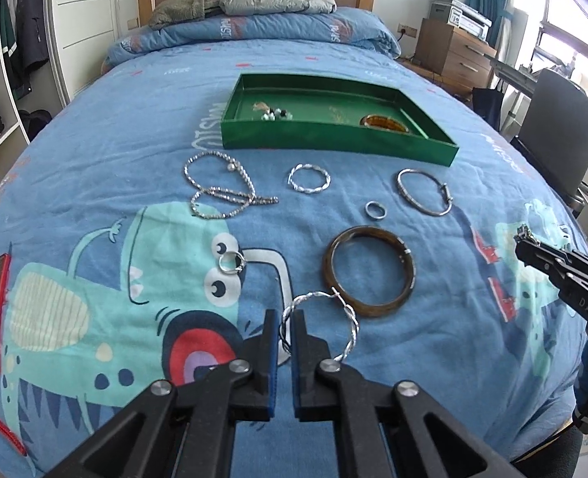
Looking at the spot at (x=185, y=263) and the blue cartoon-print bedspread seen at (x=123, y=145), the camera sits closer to the spot at (x=185, y=263).
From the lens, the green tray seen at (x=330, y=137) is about 10 in away.
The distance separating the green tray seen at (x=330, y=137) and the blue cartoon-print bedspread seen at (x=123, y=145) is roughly 11 in.
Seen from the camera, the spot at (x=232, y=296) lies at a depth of 7 in.
